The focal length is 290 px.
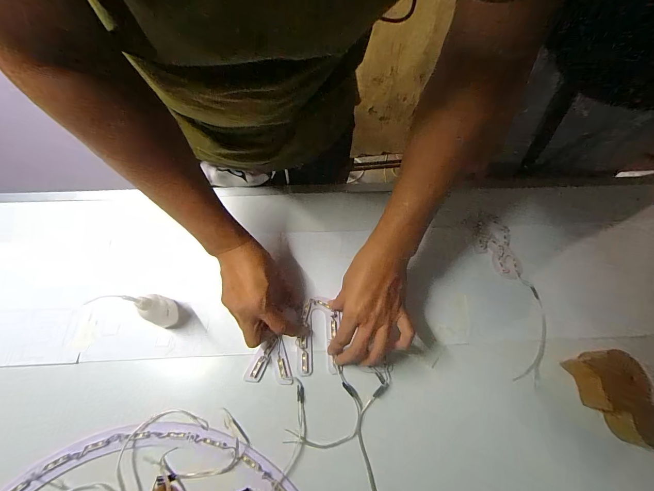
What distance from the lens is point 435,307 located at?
0.46 m

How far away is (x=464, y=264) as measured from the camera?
0.48m

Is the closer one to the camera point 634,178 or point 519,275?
point 519,275

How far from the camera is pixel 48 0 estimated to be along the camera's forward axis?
234 mm

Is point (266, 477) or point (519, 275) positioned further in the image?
point (519, 275)

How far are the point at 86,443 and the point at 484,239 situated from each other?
0.64 meters

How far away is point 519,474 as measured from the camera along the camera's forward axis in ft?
1.22

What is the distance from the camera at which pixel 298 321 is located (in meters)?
0.43

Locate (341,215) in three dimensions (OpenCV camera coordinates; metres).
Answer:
(0.026, -0.054, 0.521)

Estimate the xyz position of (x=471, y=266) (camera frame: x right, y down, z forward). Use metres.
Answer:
(0.240, 0.035, 0.479)

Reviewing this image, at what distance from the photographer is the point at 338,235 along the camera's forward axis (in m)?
0.50

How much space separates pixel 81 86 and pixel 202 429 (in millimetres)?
405

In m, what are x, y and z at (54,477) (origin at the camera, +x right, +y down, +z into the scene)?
(-0.333, 0.284, 0.353)

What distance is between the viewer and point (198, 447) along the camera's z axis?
0.37m

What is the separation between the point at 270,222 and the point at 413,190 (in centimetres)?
27.2

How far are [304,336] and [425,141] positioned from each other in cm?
30.6

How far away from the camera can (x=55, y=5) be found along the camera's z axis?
239 mm

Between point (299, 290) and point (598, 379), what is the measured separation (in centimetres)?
42.8

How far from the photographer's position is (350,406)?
15.42 inches

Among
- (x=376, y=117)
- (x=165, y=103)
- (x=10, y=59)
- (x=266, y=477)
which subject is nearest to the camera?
(x=10, y=59)

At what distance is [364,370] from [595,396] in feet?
1.02

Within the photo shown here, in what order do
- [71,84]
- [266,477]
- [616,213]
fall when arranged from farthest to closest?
[616,213]
[266,477]
[71,84]

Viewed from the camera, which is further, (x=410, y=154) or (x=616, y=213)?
(x=616, y=213)
